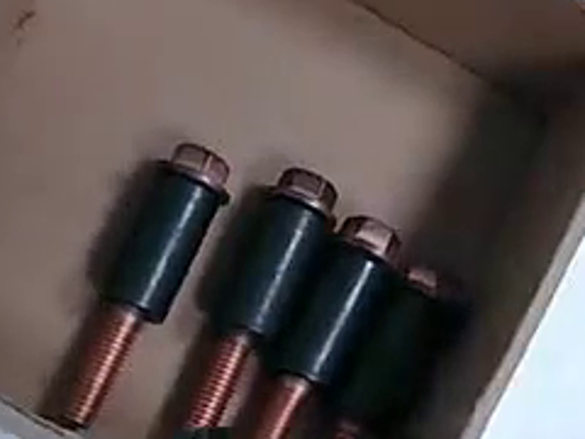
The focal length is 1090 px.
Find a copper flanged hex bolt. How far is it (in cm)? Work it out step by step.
Location: (186, 193)
Edges: (105, 271), (170, 305)
Size in the image = √((170 − 105)² + (305 − 271)²) = 73 px
Real size ≈ 1.8 cm
Distance = focal length × real size ÷ size in the image = 1090 × 1.8 ÷ 73 = 26.9 cm
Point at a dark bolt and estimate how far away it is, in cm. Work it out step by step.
Location: (391, 369)
Edges: (340, 386), (404, 421)
Size in the image = √((404 − 340)² + (421 − 386)²) = 73 px
Real size ≈ 1.9 cm
Distance = focal length × real size ÷ size in the image = 1090 × 1.9 ÷ 73 = 28.4 cm
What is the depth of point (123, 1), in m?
0.301
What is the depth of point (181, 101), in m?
0.298
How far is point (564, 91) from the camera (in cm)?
29.7
